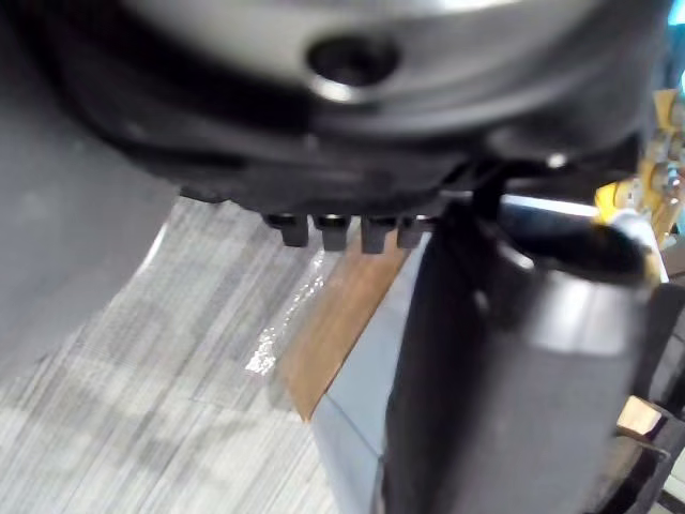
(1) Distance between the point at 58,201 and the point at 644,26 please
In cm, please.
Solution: 11.2 cm
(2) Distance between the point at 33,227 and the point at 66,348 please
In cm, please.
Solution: 71.0 cm
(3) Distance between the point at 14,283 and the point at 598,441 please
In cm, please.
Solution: 12.9 cm
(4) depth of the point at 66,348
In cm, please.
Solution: 59.1 cm
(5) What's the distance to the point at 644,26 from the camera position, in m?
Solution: 0.034 m
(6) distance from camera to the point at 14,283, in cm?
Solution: 7.8 cm
